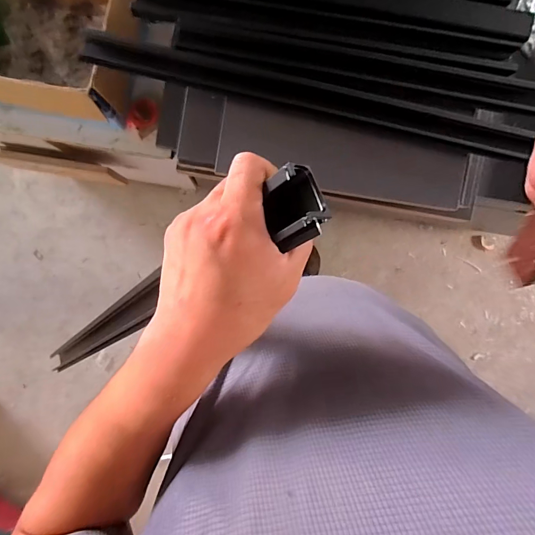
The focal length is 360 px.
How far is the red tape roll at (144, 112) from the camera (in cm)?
71.1
